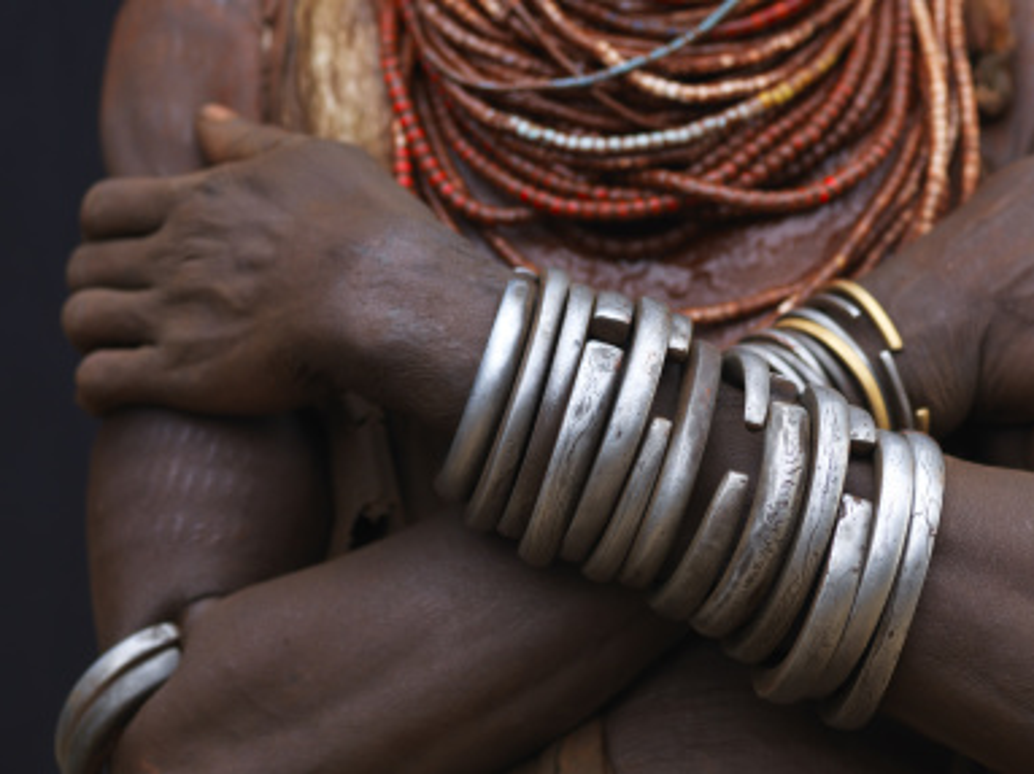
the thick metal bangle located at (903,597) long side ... 8.4cm.
